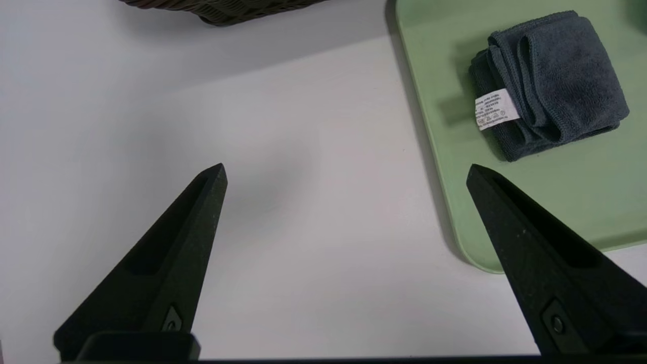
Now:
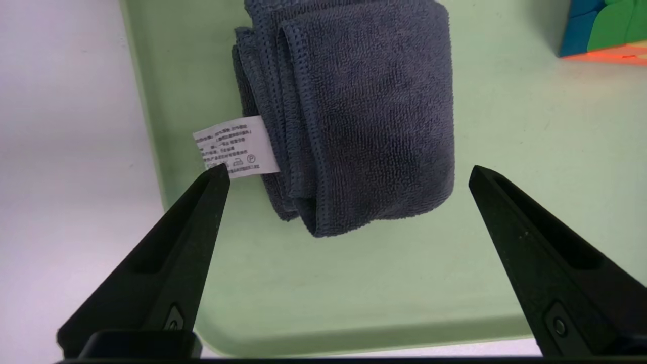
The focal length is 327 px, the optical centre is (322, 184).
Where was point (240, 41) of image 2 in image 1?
[492, 52]
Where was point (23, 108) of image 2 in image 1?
[342, 124]
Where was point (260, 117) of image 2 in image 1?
[505, 89]
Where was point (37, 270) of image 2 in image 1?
[345, 228]
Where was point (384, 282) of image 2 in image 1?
[588, 201]
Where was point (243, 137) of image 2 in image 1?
[497, 101]
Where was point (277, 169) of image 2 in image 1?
[518, 116]
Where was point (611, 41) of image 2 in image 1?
out of view
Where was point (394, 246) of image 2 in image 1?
[587, 174]
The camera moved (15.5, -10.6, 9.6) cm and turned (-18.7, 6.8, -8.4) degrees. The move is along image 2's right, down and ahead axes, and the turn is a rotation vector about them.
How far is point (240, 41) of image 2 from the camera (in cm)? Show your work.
Same point in image 1: (492, 52)
Lens distortion: small
Without the rotation = (492, 52) rotated by (18.7, -6.8, 8.4) degrees = (500, -52)
Shift in x = 500 − 240 = 260 px
Pixels from centre = 500 − 322 = 178 px
Depth = (focal length × move right − pixels from centre × move ahead) ÷ shift = (327 × 15.5 − 178 × 9.6) ÷ 260 = (5068.5 − 1708.8) ÷ 260 = 3359.7 ÷ 260 = 12.9 cm
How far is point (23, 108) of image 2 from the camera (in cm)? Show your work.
Same point in image 1: (342, 124)
Lens distortion: small
Without the rotation = (342, 124) rotated by (18.7, -6.8, 8.4) degrees = (321, 4)
Shift in x = 321 − 23 = 298 px
Pixels from centre = 321 − 322 = -1 px
Depth = (focal length × move right − pixels from centre × move ahead) ÷ shift = (327 × 15.5 − (-1) × 9.6) ÷ 298 = (5068.5 − (-9.6)) ÷ 298 = 5078.1 ÷ 298 = 17.0 cm
